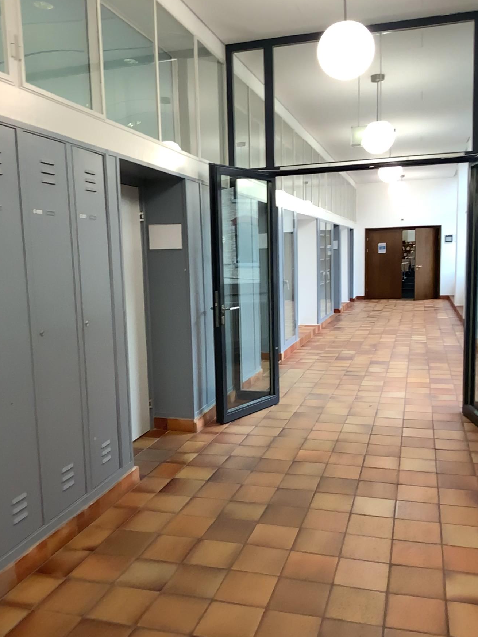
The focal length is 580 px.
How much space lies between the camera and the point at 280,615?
2.44 meters

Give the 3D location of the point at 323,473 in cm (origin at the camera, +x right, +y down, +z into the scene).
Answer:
(58, 106, 397)

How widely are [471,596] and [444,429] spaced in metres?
2.39

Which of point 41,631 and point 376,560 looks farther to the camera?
point 376,560

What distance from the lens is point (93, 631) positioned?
237 centimetres

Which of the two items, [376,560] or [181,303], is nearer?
[376,560]

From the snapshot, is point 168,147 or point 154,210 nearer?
point 168,147

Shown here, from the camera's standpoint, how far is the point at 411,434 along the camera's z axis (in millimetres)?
4716

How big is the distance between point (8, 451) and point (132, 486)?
125 centimetres

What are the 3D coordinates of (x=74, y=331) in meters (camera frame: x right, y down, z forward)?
(-0.91, 0.07, 3.24)

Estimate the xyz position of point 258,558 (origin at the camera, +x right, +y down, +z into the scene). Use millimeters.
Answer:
(95, 1194, 2893)

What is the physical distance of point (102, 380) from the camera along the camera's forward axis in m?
3.57

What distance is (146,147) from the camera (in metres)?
3.99

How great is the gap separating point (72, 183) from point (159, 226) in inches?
65.4

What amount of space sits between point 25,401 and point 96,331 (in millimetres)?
777

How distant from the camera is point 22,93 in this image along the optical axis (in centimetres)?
277

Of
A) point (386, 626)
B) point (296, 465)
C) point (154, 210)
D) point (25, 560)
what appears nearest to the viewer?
point (386, 626)

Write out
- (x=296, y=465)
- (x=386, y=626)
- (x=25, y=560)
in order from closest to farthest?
(x=386, y=626)
(x=25, y=560)
(x=296, y=465)

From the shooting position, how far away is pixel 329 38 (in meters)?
3.86

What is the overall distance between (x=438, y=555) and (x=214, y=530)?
1.17 metres

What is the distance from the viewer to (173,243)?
194 inches

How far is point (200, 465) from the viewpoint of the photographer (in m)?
4.19

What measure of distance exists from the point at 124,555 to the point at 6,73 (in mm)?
2391
